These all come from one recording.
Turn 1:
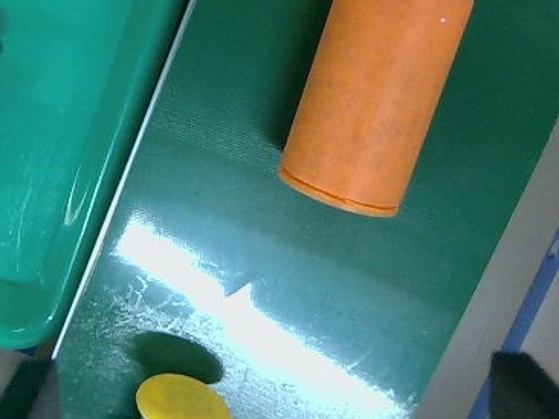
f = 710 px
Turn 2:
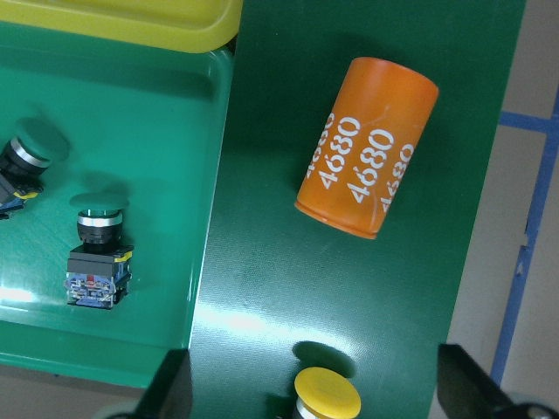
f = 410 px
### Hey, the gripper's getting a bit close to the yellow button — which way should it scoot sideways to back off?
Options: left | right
left

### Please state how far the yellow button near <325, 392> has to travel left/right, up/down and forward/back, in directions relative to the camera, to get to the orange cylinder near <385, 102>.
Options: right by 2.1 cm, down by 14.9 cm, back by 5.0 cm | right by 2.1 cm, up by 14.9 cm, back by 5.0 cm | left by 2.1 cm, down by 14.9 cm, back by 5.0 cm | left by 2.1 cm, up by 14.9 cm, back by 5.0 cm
right by 2.1 cm, up by 14.9 cm, back by 5.0 cm

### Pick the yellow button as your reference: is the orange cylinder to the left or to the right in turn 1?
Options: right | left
right

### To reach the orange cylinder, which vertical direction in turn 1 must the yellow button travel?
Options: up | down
up

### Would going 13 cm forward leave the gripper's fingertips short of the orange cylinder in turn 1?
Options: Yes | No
No

